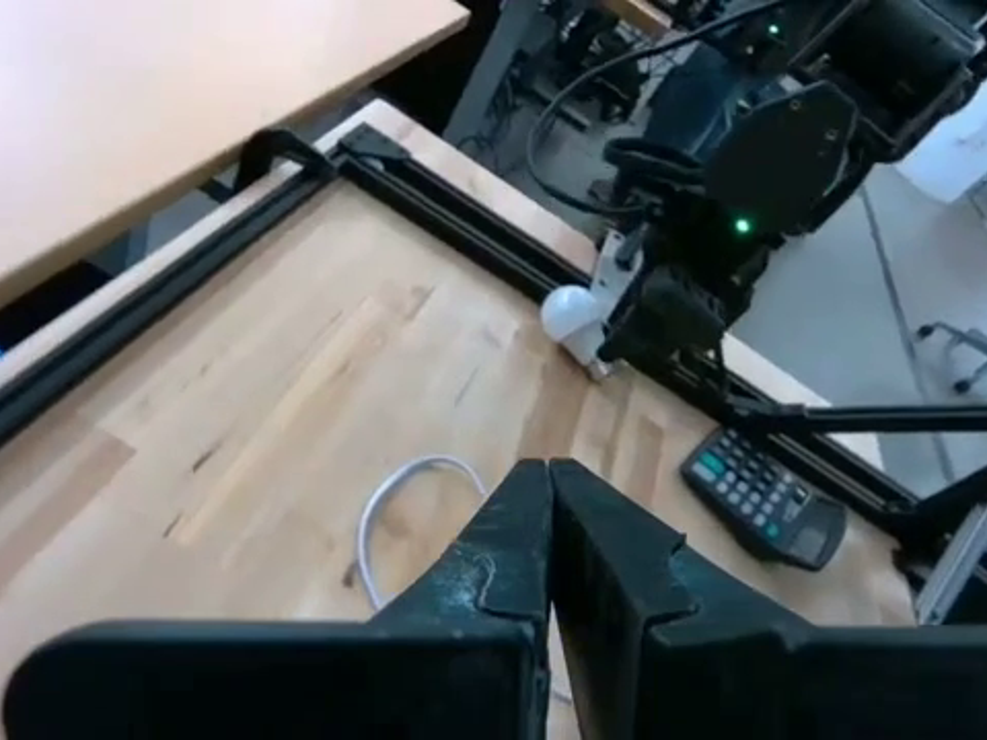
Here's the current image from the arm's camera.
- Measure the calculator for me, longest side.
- 15.1 centimeters.
